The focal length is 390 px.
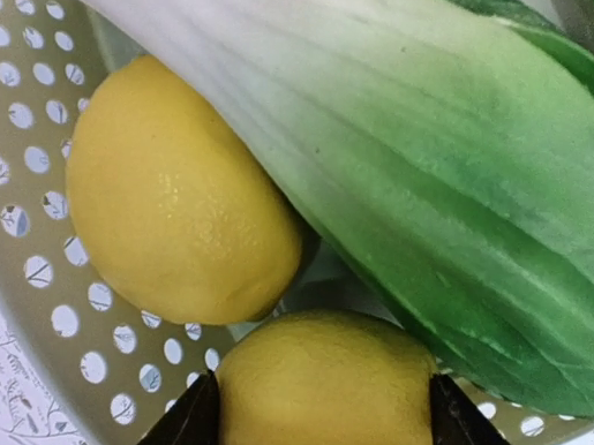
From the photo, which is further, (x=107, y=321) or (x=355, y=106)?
(x=107, y=321)

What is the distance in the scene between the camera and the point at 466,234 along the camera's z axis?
68mm

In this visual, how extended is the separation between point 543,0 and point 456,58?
0.09m

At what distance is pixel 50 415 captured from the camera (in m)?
0.22

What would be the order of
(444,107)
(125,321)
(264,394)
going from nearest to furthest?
(444,107) → (264,394) → (125,321)

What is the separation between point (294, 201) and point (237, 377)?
1.89 inches

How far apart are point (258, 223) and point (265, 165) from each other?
0.058 ft

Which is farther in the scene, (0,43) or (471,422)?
(0,43)

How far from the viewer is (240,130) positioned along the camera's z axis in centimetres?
7.6

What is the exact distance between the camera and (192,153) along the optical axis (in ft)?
0.28

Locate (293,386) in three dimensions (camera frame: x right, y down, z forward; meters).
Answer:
(-0.001, 0.039, 0.088)

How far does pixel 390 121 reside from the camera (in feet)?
0.20

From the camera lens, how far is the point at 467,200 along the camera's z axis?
0.07m

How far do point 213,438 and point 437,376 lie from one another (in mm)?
59

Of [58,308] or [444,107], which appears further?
[58,308]

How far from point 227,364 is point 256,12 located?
85mm

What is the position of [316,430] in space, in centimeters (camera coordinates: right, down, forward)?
(0.4, 4.7, 8.1)

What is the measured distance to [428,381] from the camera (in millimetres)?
95

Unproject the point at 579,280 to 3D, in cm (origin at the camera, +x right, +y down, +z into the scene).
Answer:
(5.7, 1.3, 6.5)

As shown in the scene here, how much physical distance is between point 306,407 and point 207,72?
0.246ft

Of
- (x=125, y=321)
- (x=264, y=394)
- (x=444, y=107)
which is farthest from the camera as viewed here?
(x=125, y=321)

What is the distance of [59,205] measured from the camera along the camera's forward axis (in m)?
0.10

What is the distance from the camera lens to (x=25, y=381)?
21.8cm
